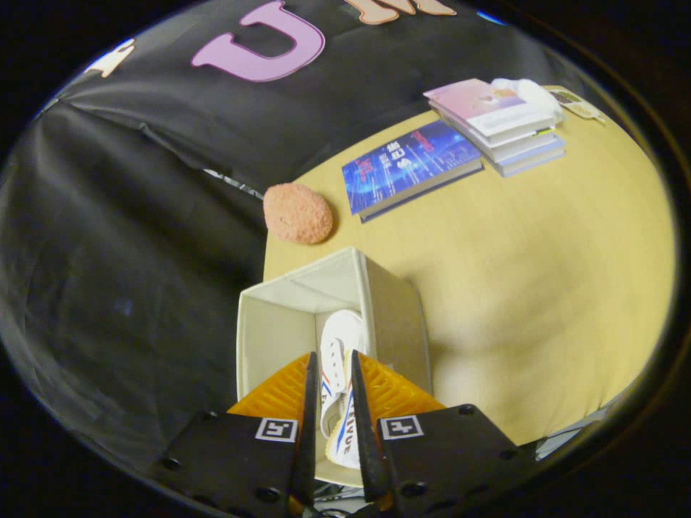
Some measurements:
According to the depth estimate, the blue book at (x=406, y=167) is 0.41 metres from the camera.
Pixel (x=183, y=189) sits 0.59 metres from the camera.
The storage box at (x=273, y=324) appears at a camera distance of 0.34 metres.
